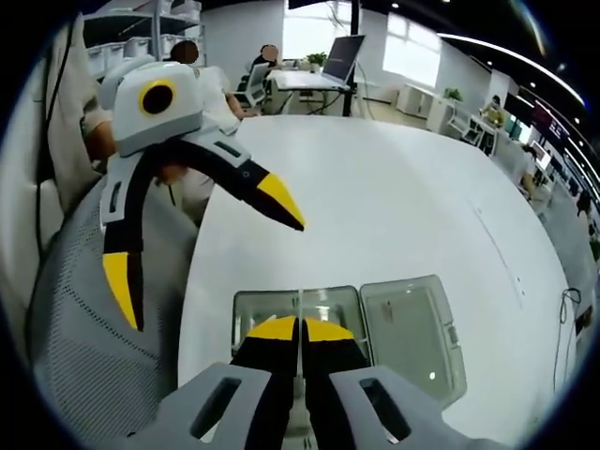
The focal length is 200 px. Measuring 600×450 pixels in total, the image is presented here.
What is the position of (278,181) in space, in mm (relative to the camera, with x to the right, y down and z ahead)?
(-17, -37, 149)

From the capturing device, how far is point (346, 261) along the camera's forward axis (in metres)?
0.252

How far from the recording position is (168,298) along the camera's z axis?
212 millimetres

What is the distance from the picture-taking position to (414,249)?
264 mm

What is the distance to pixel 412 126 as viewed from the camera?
2836 millimetres

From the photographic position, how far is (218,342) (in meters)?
0.178

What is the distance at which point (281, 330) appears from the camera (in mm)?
87

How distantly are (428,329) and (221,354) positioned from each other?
0.227 meters

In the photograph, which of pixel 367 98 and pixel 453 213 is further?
pixel 367 98

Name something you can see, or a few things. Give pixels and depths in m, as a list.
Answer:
- box lid [408, 328]: 0.167 m

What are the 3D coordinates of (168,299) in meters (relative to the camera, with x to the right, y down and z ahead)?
(-0.178, 0.094, 0.211)

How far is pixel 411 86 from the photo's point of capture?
2.920m

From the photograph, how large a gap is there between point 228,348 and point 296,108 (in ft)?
10.750

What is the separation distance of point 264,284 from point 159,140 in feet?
0.620

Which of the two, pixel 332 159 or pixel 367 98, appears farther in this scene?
pixel 367 98

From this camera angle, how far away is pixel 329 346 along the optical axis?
74 millimetres

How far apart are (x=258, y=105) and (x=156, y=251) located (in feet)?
8.376

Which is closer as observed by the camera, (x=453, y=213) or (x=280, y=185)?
(x=280, y=185)
